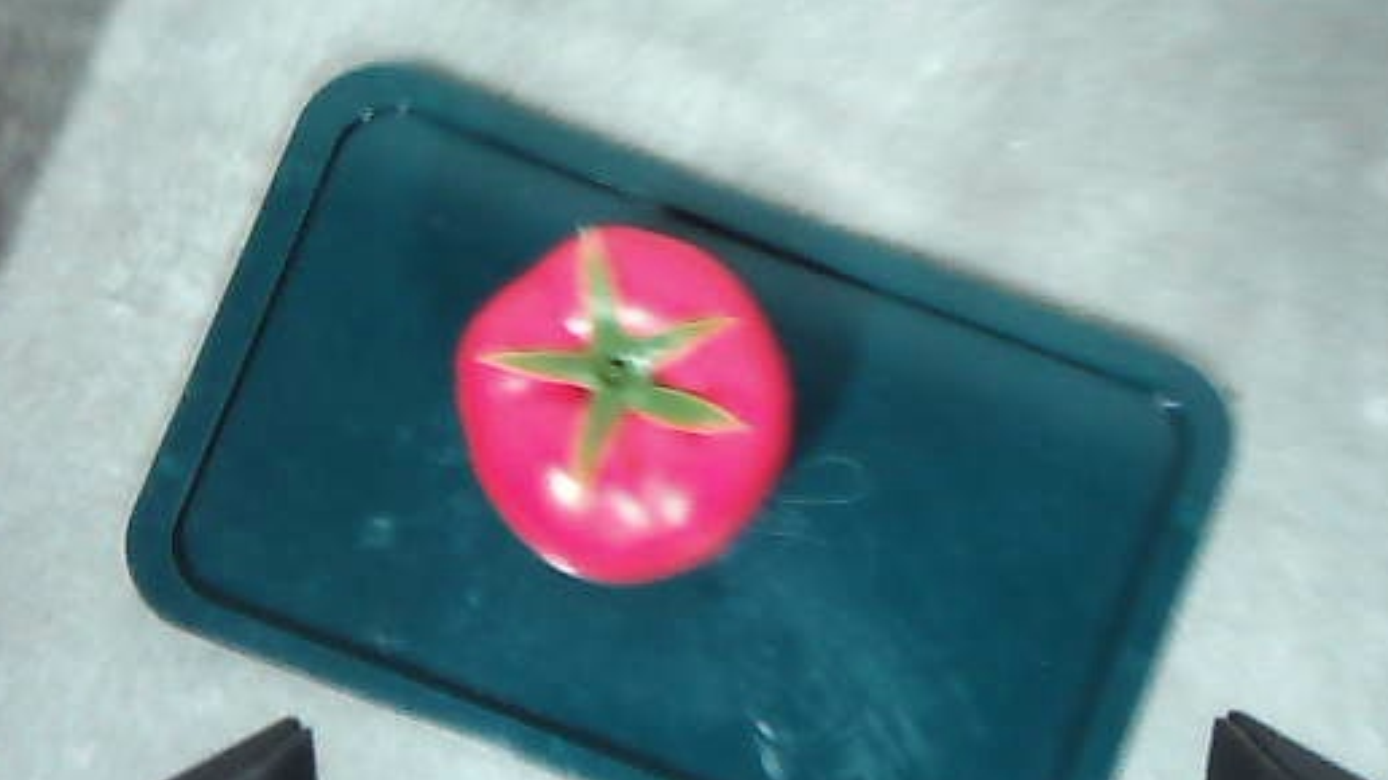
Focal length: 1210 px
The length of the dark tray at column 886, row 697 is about 26.0 cm.
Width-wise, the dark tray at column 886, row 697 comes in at 15.7 cm.
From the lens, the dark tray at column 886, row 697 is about 31.8 cm away.
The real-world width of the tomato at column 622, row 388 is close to 7.4 cm.
